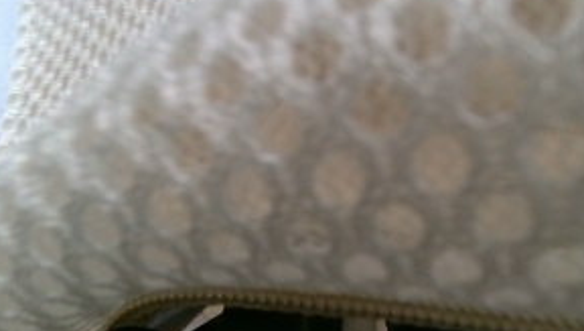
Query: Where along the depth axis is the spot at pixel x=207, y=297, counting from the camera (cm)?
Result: It's roughly 7.1 centimeters from the lens.
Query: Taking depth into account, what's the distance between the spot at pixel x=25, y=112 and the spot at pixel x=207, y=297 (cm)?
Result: Roughly 8.2 centimeters in a straight line.
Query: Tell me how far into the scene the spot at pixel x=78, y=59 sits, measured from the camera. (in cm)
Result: It's roughly 12.9 centimeters from the lens.
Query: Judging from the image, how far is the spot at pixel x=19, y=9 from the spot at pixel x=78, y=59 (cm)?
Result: About 3.8 centimeters apart.
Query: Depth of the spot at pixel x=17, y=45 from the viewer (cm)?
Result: About 13.4 centimeters from the camera.
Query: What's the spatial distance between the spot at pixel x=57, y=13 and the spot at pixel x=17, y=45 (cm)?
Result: Estimated: 1.5 centimeters.
